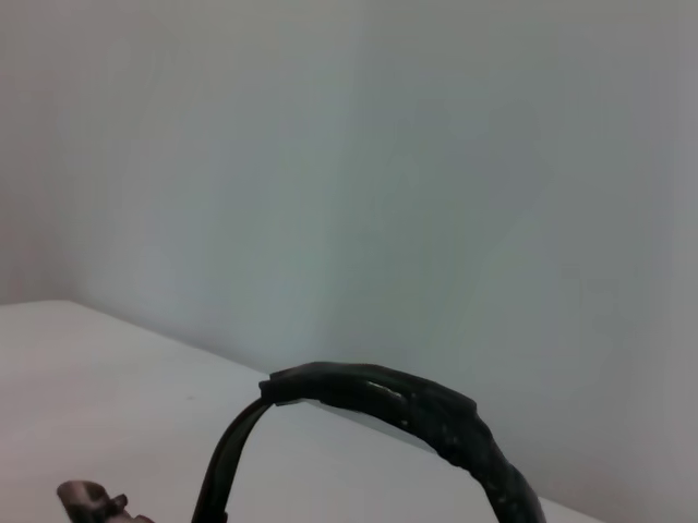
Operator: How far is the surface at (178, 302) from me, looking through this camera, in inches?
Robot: 29.6 in.
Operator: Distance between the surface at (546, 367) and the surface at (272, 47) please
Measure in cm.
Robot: 38.4 cm.
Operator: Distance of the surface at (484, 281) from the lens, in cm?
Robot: 52.6 cm.
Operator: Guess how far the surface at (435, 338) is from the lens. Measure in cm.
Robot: 55.7 cm.
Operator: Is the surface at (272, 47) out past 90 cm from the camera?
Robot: No.
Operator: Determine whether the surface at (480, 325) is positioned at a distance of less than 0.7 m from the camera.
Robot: Yes.
